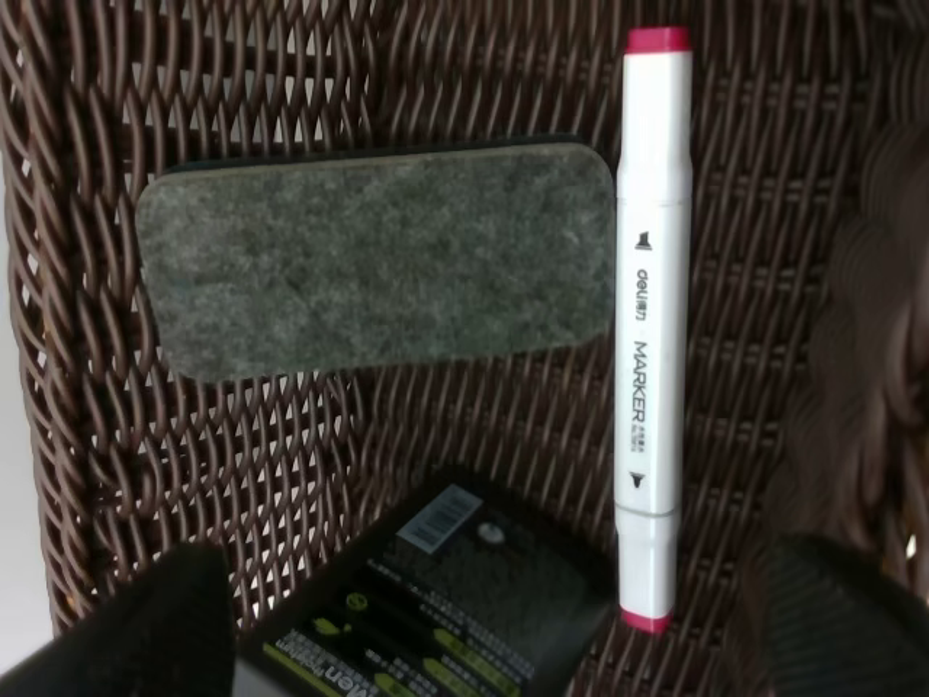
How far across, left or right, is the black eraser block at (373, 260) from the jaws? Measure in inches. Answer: 1.0in to the left, roughly.
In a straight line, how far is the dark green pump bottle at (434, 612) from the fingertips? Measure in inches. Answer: Distance is 3.9in.
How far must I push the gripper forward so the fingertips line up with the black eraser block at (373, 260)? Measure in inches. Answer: 3.9in along the approach axis.
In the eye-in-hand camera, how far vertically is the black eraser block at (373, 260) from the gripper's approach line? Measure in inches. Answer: Offset is 0.6in up.
